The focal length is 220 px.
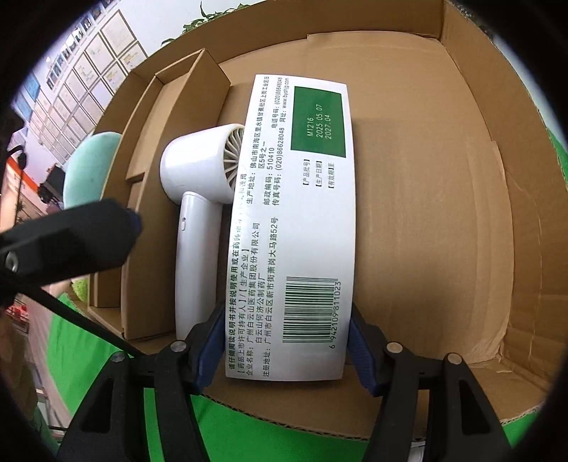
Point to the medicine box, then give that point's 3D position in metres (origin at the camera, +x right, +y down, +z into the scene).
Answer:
(295, 227), at (0.005, -0.007, 0.100)

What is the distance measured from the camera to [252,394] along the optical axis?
0.304 feet

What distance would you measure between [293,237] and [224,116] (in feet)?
0.52

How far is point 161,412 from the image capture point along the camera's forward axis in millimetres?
40

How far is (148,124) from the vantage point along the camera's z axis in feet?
0.53

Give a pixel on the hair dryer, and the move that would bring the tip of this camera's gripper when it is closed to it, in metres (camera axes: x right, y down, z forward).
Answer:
(199, 199), offset (-0.053, -0.064, -0.005)

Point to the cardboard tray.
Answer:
(462, 178)

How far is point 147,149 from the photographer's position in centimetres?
15.1

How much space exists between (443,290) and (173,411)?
0.464ft

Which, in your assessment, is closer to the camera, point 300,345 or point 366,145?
point 300,345

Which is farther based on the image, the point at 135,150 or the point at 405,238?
the point at 135,150

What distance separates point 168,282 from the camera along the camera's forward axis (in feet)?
0.45

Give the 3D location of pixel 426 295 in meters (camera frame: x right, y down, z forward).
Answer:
(0.083, 0.030, 0.107)

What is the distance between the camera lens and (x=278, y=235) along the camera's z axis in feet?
0.33

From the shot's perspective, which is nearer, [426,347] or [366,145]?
[426,347]

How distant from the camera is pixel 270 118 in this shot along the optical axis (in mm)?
106

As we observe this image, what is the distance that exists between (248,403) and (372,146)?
0.17 metres

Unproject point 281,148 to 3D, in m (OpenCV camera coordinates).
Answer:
(-0.001, -0.048, 0.104)

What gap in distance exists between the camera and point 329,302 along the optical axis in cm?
9.7

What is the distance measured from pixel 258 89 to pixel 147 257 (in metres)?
0.12
